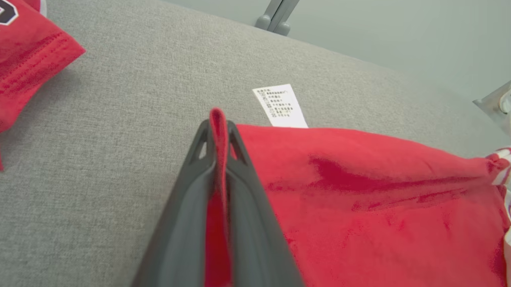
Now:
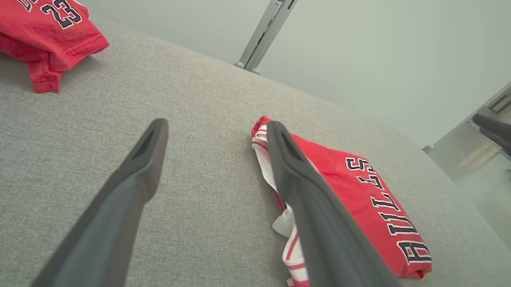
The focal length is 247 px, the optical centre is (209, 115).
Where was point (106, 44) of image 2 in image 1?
[80, 50]
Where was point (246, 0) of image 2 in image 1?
out of view
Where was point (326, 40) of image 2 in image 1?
out of view
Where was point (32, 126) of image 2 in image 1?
out of view
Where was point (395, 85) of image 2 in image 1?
[454, 32]
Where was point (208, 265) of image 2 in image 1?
out of view
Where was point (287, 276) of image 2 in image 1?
out of view
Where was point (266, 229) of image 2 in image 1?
out of view
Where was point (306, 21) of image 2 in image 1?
out of view
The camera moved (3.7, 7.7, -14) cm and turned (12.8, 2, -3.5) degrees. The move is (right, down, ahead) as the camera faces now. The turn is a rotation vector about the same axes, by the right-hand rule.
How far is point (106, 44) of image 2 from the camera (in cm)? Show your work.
Same point in image 1: (80, 50)
Lens distortion: small
Without the rotation = (80, 50) rotated by (-12.8, -2, 3.5) degrees = (76, 98)
Shift in y = 98 − 44 = 54 px
Pixels from centre = 98 − 115 = -17 px
Depth = (focal length × move down − pixels from centre × move ahead) / shift = (247 × 7.7 − (-17) × (-14)) / 54 = (1901.9 − 238) / 54 = 1663.9 / 54 = 30.8 cm
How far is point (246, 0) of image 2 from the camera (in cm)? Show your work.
Same point in image 1: out of view, so can't triangulate
Estimated depth ≈ 76.5 cm
